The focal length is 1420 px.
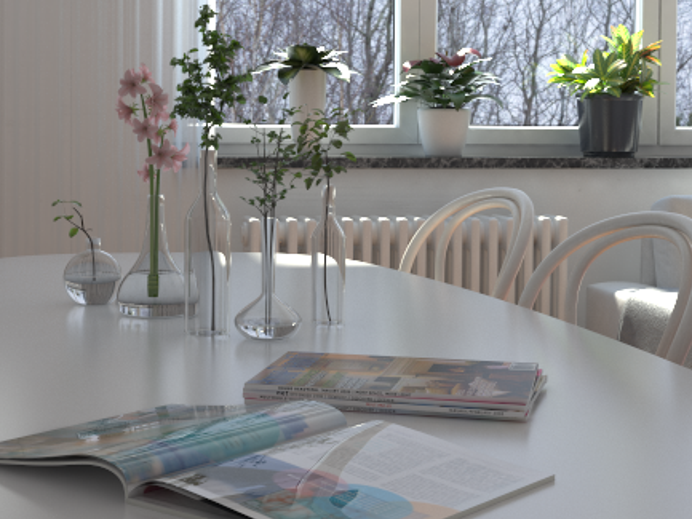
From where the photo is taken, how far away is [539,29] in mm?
4264

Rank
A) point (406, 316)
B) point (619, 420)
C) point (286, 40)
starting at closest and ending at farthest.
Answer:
point (619, 420) < point (406, 316) < point (286, 40)

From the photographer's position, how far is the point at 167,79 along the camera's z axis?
3.68m

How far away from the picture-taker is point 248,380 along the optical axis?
138cm

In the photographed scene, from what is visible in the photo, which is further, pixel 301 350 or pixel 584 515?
pixel 301 350

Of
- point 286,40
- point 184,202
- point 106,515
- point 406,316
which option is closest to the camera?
point 106,515

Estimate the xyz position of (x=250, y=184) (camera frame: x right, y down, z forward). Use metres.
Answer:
(-0.26, -0.20, 3.85)

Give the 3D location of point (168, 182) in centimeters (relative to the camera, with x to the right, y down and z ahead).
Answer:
(-47, -20, 371)

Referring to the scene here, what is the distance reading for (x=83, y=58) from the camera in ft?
11.9

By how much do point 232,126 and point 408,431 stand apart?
2926 mm

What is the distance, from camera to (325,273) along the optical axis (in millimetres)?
1880

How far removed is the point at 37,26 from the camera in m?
3.61

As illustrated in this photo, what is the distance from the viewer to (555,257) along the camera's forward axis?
2124 millimetres

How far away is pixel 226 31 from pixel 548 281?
1156 mm

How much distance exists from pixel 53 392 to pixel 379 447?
43 cm

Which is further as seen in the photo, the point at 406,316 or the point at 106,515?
the point at 406,316

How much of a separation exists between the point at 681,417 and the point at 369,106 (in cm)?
288

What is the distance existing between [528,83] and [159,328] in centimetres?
263

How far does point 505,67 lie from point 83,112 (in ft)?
4.35

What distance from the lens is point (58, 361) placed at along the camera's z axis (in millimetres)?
1587

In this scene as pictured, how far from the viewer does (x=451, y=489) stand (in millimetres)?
1060

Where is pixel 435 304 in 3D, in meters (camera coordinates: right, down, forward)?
(0.13, 0.06, 2.12)

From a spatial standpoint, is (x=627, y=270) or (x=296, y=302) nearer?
(x=296, y=302)
